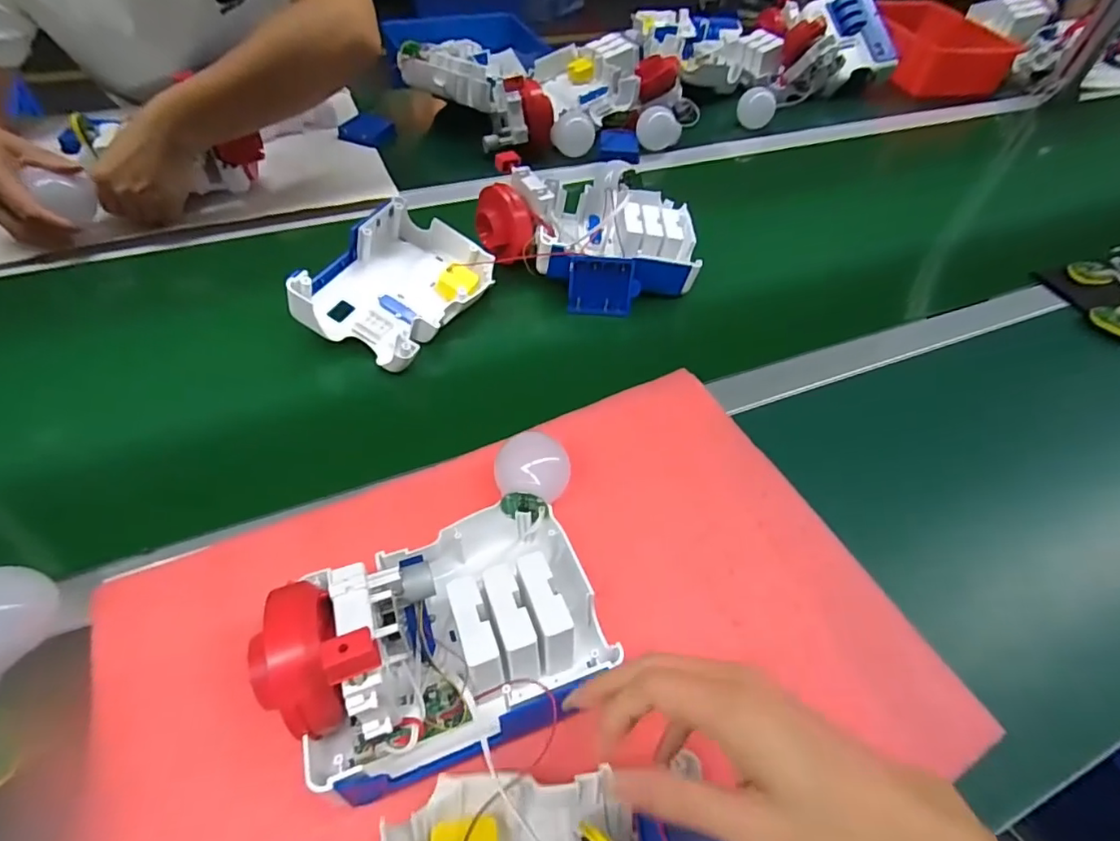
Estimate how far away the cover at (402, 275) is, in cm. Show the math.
Edges: (323, 338), (444, 222)
True size ~ 17.4 cm
Size in the image = sqrt((444 - 323)**2 + (338 - 222)**2) = 168 px
Focal length ~ 560 px
Depth = focal length * true size / size in the image = 560 * 17.4 / 168 = 58.0 cm
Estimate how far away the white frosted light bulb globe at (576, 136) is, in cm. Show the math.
Edges: (573, 109), (573, 158)
True size ~ 7.5 cm
Size in the image = 158 - 109 = 49 px
Depth = focal length * true size / size in the image = 560 * 7.5 / 49 = 85.7 cm
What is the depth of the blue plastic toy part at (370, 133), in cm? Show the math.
Edges: (338, 126), (394, 140)
True size ~ 8.5 cm
Size in the image = sqrt((394 - 338)**2 + (140 - 126)**2) = 58 px
Depth = focal length * true size / size in the image = 560 * 8.5 / 58 = 82.1 cm
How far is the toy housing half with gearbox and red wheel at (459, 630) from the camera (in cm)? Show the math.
Edges: (262, 707), (584, 569)
True size ~ 21.5 cm
Size in the image = sqrt((584 - 262)**2 + (707 - 569)**2) = 350 px
Depth = focal length * true size / size in the image = 560 * 21.5 / 350 = 34.4 cm
